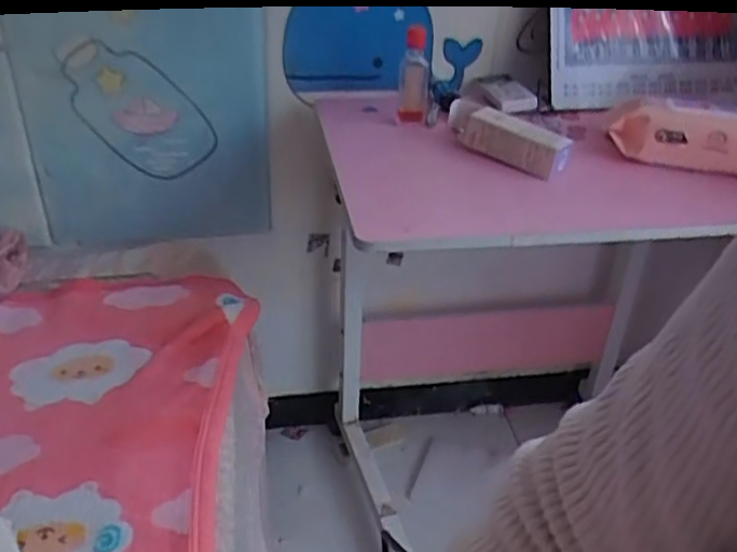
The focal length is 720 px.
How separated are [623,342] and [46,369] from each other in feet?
3.19

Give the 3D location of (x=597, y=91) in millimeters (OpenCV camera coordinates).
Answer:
(331, -268, 1041)

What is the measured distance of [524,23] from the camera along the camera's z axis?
1.16 metres

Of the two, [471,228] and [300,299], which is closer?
[471,228]

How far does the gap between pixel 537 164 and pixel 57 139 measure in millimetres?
631

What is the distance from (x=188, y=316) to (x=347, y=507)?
18.94 inches

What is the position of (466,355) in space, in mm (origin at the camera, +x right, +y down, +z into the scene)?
(178, 144, 1303)

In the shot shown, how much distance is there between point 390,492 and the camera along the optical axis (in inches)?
46.92

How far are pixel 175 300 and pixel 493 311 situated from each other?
0.57 meters

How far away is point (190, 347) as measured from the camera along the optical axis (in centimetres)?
83.8

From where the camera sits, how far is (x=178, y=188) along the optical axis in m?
1.02

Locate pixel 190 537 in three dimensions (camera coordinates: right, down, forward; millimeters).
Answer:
(-156, 229, 630)

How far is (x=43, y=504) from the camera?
665 mm

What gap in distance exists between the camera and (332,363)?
1.28m

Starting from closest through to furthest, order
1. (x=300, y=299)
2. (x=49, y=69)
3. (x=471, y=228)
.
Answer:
(x=471, y=228) → (x=49, y=69) → (x=300, y=299)

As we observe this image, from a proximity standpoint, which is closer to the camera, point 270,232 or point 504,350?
point 270,232

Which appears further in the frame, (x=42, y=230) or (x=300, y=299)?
(x=300, y=299)

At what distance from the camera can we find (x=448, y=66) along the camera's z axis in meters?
1.11

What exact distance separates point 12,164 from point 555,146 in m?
0.71

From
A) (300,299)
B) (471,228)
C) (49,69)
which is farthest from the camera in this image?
(300,299)

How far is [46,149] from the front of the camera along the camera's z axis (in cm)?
97.1

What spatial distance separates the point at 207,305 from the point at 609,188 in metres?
0.53

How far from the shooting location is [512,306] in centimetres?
125.9
